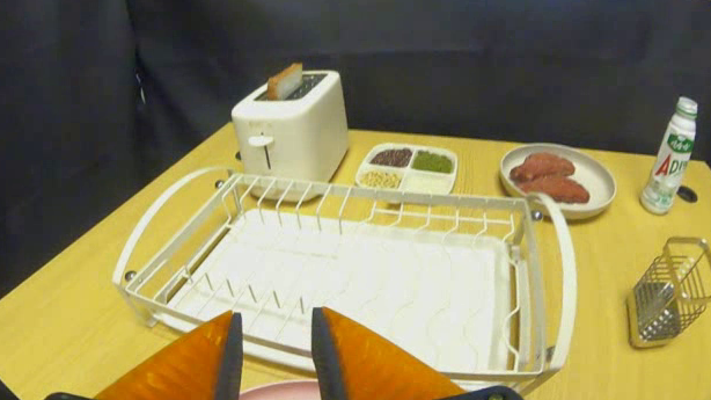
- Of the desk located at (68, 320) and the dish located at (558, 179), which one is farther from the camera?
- the dish
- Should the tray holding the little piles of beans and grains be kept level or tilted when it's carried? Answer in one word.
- Level
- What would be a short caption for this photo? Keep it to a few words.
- Empty dish rack among kitchen items
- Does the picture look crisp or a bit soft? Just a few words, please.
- A bit soft
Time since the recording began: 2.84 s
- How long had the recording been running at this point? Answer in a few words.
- 2.84 s
